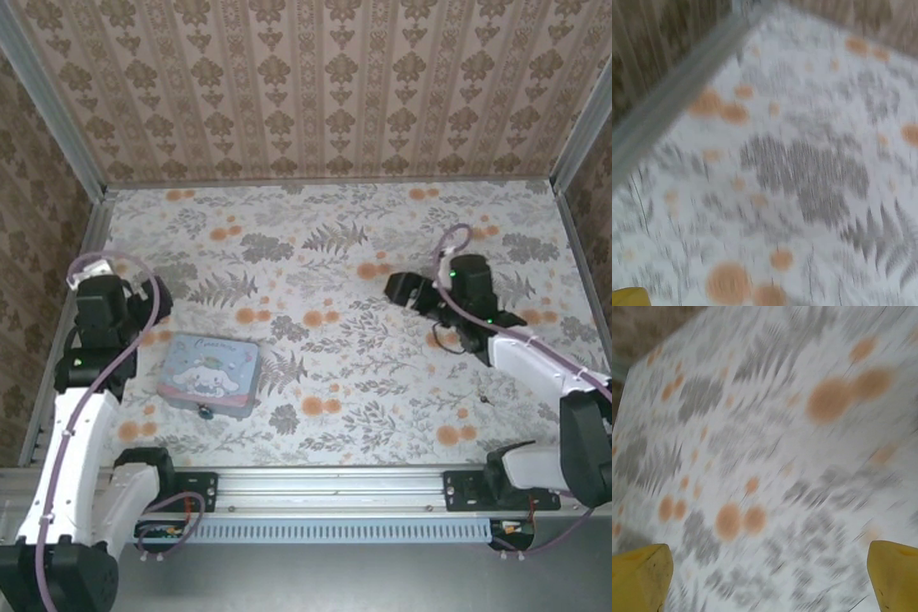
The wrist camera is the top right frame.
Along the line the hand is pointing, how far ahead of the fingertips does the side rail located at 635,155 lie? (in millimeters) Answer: 240 mm
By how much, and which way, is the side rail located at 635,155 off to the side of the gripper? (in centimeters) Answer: Left 17.5 cm
